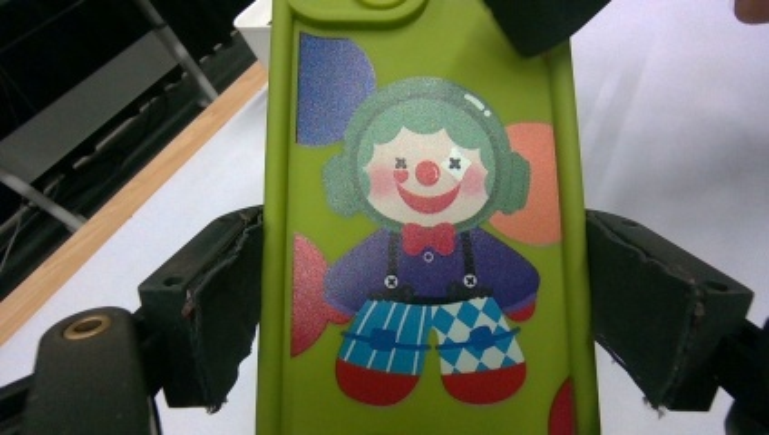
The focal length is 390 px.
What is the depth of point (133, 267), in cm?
32.8
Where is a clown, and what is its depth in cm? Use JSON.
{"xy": [428, 171], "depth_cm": 8.0}
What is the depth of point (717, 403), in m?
0.171
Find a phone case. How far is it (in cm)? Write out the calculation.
Pixel: (425, 339)
Opposite edges: (265, 217), (583, 217)
Span in the image = 583 - 265 = 318 px
True span ~ 6.3 cm
Distance = focal length * true span / span in the image = 390 * 6.3 / 318 = 7.7 cm
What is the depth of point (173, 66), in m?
1.593
